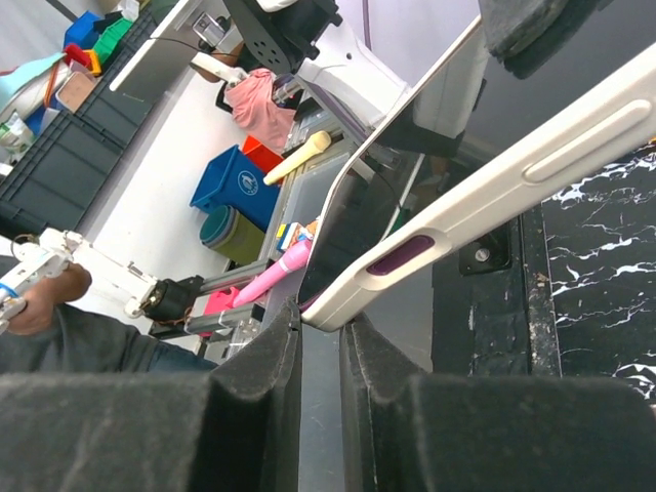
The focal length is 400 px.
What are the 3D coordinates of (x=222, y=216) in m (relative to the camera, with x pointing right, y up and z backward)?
(-0.615, 0.194, -2.342)

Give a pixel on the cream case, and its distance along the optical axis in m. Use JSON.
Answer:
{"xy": [492, 185], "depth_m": 0.068}

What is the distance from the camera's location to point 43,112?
2022 mm

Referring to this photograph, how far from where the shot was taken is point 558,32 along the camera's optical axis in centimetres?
7.7

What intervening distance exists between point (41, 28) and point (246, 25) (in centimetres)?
281.2

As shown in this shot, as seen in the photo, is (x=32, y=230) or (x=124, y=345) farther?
(x=32, y=230)

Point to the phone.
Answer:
(343,236)

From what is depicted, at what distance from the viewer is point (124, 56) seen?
2.334 meters

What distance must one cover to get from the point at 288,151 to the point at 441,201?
3.463 ft

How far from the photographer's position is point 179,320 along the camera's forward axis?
0.978m

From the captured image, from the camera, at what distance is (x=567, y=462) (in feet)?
0.098

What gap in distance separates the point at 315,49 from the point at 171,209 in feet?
7.209

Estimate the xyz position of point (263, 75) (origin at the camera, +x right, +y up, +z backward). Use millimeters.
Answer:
(-221, 597, -1367)

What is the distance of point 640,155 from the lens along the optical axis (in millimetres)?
474

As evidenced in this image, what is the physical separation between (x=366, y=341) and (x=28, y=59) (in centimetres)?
305.8

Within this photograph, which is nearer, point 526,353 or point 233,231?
point 526,353

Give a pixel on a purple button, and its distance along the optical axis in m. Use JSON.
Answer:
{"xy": [400, 254], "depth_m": 0.088}

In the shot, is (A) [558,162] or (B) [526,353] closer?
(A) [558,162]

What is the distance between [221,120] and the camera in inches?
110.93

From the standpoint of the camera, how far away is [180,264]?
2369mm
